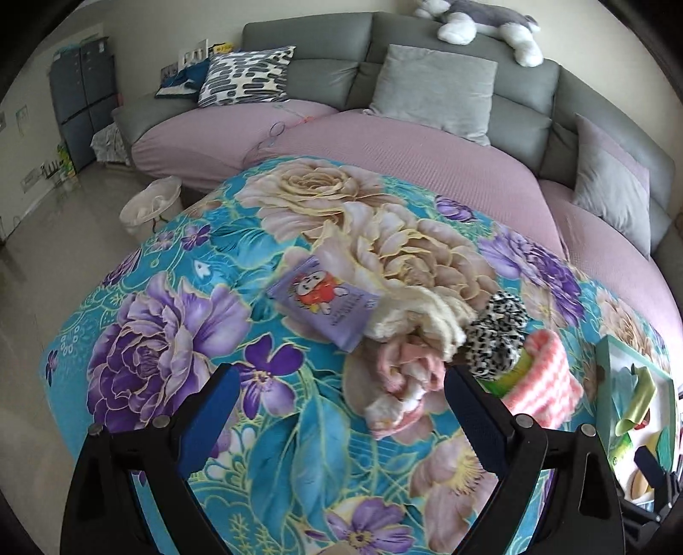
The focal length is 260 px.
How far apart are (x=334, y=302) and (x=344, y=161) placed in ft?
1.156

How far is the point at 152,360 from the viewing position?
19.8cm

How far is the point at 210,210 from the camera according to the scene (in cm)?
33.0

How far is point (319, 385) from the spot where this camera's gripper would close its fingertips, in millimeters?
90

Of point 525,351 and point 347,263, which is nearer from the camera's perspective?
point 525,351

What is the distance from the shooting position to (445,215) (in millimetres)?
360

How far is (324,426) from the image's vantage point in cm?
18.7

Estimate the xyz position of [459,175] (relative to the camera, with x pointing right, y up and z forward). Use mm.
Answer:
(247, 245, 462)

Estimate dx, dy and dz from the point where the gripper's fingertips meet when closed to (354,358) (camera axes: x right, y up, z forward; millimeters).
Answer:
(12, -22, 95)

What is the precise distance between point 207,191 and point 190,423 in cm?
80.5

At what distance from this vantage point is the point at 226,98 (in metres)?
0.763

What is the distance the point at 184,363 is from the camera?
20.4 cm

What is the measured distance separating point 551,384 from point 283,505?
237mm

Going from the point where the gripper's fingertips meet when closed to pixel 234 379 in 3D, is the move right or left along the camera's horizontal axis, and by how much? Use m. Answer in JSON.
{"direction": "left", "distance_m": 0.048}

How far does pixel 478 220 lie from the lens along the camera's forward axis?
0.364 metres

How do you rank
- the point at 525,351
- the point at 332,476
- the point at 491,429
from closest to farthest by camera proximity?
1. the point at 491,429
2. the point at 332,476
3. the point at 525,351

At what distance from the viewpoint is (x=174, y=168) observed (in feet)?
2.304

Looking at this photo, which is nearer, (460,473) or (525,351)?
(460,473)

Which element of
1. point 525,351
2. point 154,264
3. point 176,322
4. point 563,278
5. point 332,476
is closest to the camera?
point 332,476

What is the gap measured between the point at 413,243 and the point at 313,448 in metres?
0.254

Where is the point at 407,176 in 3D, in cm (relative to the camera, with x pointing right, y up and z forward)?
(12.3, 21.6, 44.0)

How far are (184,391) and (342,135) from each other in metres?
0.604

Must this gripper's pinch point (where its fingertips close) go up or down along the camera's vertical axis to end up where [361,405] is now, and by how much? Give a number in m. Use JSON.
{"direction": "down", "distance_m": 0.057}

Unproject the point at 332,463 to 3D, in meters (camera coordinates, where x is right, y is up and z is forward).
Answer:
(-0.006, -0.128, 0.169)

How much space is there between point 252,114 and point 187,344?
32.01 inches

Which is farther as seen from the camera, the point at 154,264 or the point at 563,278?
the point at 563,278

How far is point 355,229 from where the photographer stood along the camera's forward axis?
1.041 ft
